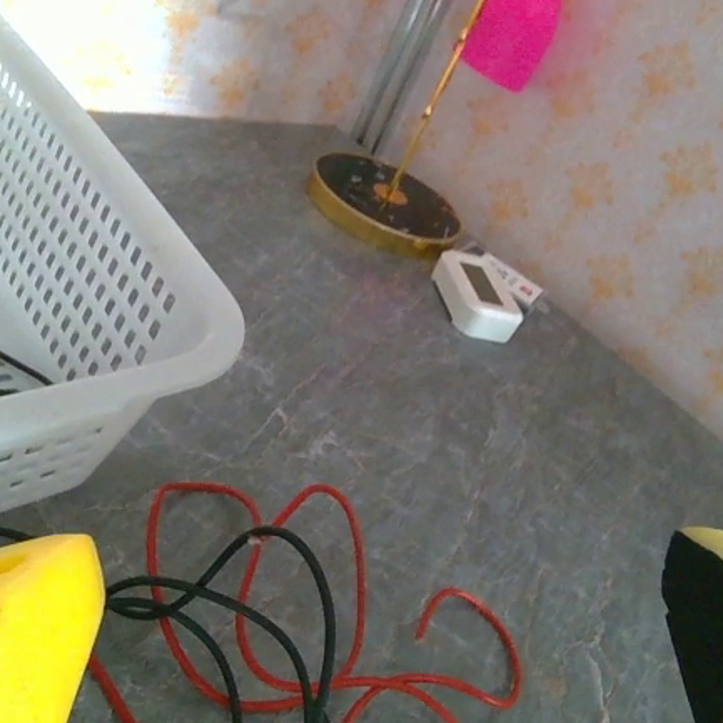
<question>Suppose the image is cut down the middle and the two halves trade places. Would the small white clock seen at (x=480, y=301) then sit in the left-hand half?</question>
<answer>yes</answer>
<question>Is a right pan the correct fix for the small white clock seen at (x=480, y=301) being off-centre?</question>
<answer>yes</answer>
